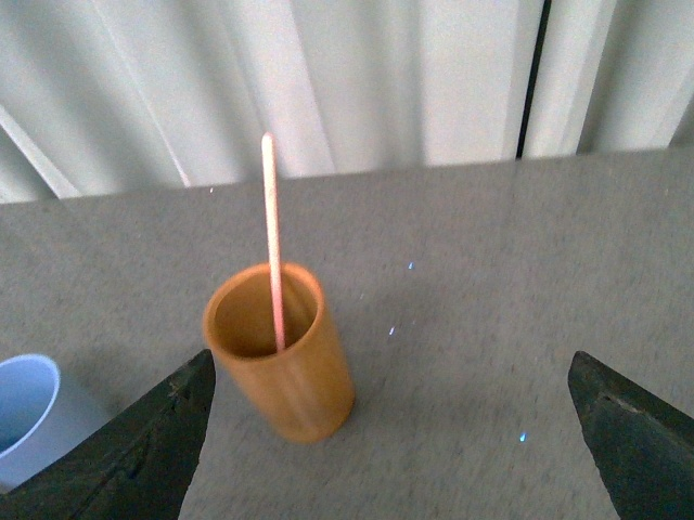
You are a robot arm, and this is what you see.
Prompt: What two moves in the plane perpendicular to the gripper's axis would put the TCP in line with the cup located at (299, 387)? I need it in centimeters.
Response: Go 3.9 centimeters to the left and 13.6 centimeters down.

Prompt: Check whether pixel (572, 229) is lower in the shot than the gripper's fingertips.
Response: No.

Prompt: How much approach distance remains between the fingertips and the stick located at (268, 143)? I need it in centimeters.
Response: 19.4 centimeters along the approach axis.

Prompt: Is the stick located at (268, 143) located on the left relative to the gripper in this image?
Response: yes

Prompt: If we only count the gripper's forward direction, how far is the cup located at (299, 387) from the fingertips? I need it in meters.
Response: Approximately 0.124 meters.

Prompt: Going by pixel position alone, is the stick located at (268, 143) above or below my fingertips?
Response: In the picture, the stick located at (268, 143) is above the fingertips.

